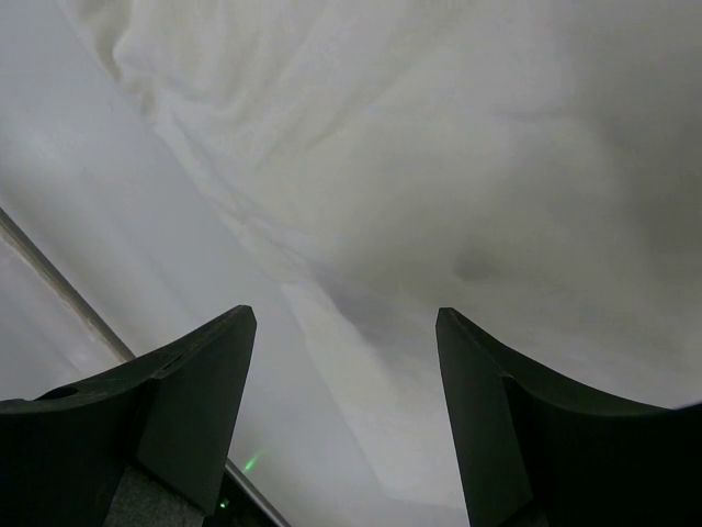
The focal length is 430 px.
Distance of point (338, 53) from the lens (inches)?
about 5.6 inches
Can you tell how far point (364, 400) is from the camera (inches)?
about 9.8 inches
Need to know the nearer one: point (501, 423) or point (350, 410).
point (501, 423)
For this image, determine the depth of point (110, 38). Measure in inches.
about 7.2 inches
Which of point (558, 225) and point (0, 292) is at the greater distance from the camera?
point (0, 292)
